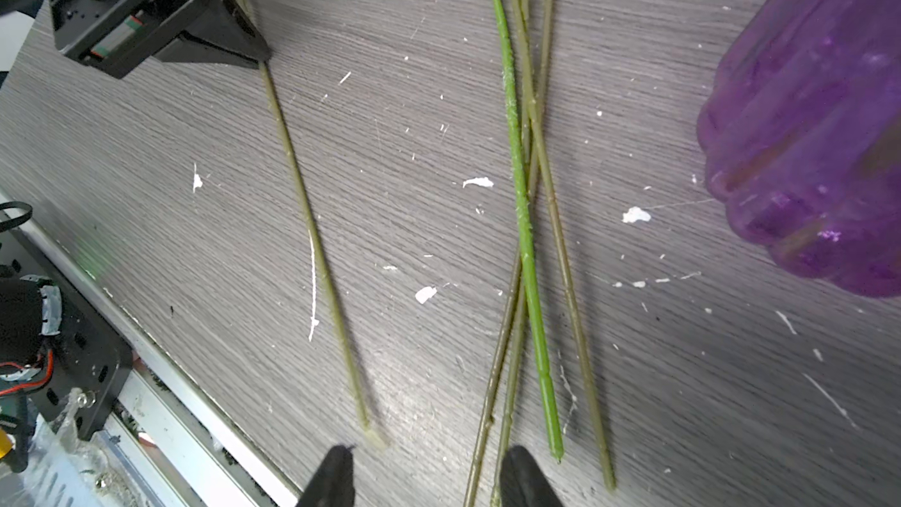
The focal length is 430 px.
Is the thin stem at pixel (514, 143) on the left or right of the gripper as seen in the photo? Right
Ignoring left-right and up-down, how far ahead of the fingers along the tool axis is the thin stem at pixel (514, 143)? [cm] 14 centimetres
